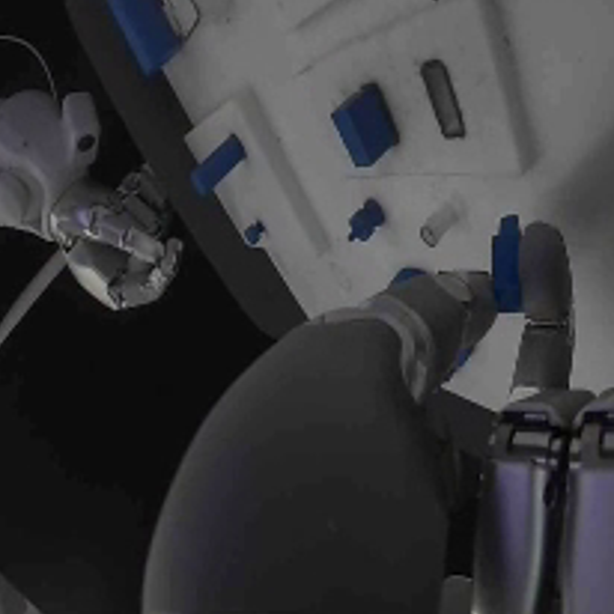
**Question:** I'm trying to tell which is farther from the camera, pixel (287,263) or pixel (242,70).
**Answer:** Pixel (287,263)

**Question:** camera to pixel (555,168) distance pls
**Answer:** 11.2 cm

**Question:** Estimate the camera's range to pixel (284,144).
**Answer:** 25.5 cm

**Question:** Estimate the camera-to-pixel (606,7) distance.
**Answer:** 7.2 cm

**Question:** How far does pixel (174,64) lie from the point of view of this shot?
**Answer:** 33.0 cm

